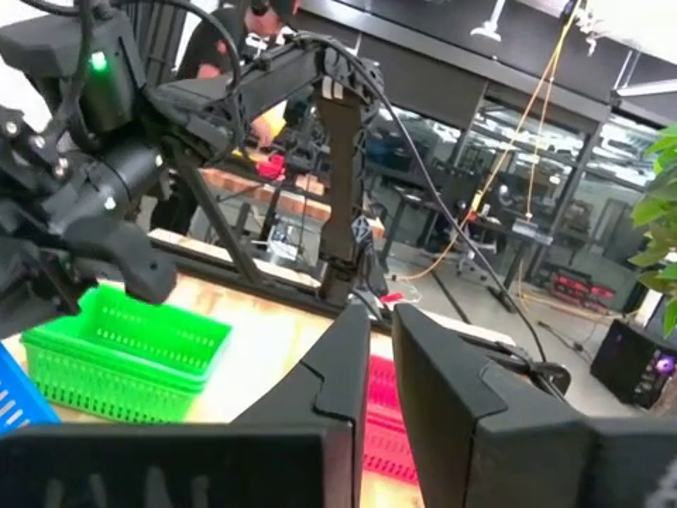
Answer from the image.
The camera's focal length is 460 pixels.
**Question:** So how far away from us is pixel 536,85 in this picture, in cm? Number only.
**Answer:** 353.1

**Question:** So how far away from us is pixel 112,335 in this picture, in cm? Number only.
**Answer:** 47.4

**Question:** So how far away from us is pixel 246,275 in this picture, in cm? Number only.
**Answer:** 77.7

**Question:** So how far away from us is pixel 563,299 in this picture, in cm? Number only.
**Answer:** 427.6

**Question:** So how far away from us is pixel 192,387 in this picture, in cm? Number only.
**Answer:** 37.4

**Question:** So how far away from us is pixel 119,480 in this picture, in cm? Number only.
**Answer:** 3.6

